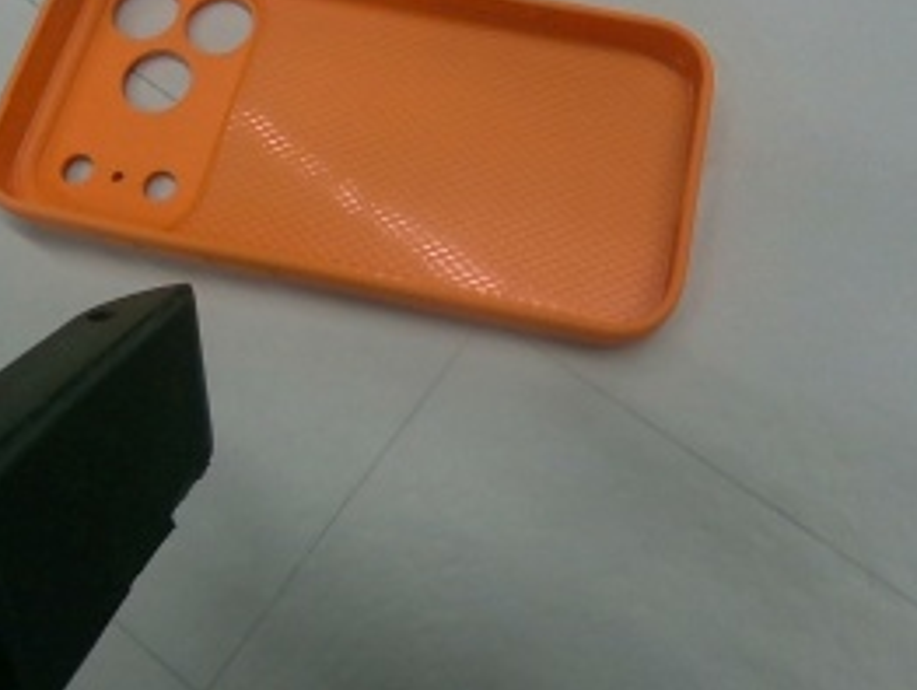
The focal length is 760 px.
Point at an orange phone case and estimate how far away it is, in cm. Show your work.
Pixel: (425, 152)
Edges: (21, 58), (693, 195)
Span in pixels = sqrt((693 - 21)^2 + (195 - 58)^2) = 686 px
Physical span ≈ 15.7 cm
Distance from the camera = focal length * physical span / span in pixels = 760 * 15.7 / 686 = 17.4 cm
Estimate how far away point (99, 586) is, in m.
0.069
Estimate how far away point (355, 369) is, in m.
0.162
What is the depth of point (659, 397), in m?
0.158
